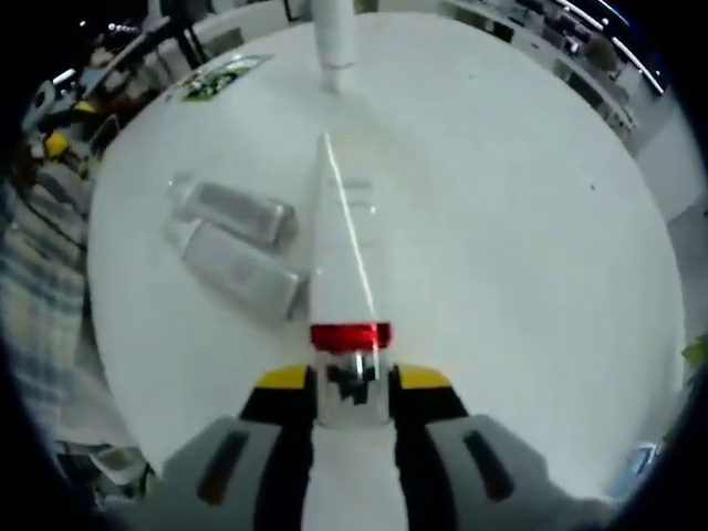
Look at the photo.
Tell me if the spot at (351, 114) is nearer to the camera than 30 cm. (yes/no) Yes.
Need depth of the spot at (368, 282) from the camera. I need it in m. 0.101 m.
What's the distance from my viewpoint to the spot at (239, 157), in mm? 177 mm.
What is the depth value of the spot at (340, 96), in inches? 7.9 in.
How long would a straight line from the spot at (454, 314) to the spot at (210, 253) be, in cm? 15.4 cm.
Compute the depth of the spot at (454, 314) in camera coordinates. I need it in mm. 134 mm.
